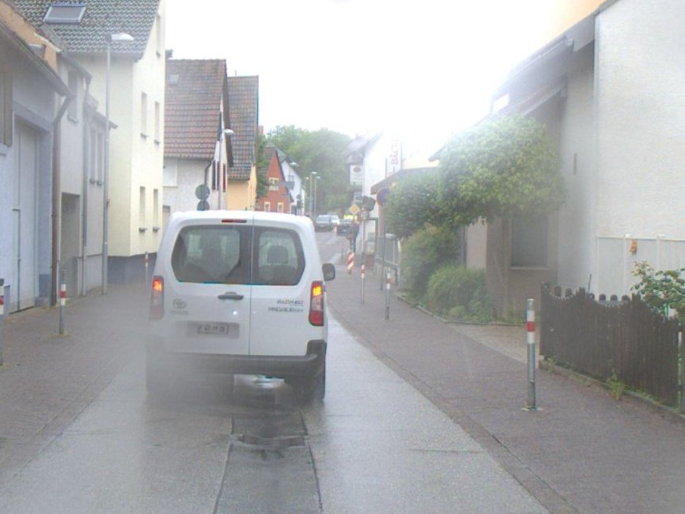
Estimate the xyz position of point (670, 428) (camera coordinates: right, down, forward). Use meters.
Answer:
(2.62, 1.31, 10.60)

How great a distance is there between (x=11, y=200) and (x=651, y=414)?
13623 mm

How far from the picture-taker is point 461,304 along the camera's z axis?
26721 mm

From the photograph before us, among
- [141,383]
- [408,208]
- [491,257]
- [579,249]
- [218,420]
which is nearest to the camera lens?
[218,420]

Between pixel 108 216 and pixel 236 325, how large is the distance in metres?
21.2

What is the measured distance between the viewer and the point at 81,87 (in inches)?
1195

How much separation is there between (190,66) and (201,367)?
2162 inches

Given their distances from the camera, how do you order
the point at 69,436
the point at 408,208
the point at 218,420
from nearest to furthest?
the point at 69,436
the point at 218,420
the point at 408,208

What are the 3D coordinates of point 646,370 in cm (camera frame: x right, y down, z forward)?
(276, 98, 1201)

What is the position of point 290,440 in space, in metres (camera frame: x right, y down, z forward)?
(-0.42, 1.39, 10.32)

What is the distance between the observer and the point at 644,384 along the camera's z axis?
1200 centimetres

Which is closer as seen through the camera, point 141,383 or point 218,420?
point 218,420

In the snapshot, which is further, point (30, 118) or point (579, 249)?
point (579, 249)

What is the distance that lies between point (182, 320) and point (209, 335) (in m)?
0.28

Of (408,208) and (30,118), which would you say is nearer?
(30,118)

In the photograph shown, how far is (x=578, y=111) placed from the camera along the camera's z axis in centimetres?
2614

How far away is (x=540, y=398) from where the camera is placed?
41.4 ft

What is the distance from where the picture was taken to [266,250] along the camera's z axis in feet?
39.3

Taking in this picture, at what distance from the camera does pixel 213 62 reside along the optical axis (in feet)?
214

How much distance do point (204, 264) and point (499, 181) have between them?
13565mm

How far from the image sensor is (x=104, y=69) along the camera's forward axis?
37537mm

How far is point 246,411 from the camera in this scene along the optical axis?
11.9m

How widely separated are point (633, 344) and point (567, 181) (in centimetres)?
1307
